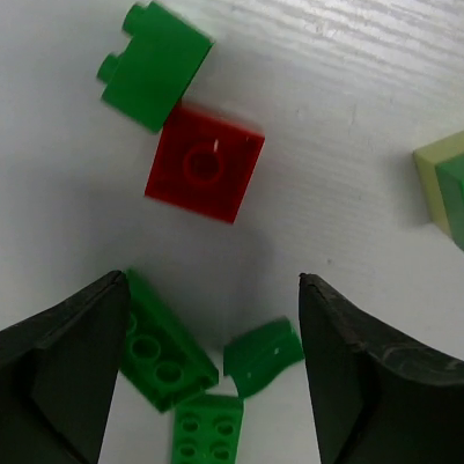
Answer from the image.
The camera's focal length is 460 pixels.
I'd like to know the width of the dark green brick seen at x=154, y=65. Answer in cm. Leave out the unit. 2.0
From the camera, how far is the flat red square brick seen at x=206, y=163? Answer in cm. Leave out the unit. 14.9
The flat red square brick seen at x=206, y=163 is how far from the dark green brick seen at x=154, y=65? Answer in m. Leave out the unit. 0.035
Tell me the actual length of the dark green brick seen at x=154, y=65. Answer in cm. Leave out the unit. 3.1
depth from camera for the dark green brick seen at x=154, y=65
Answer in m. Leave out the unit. 0.128
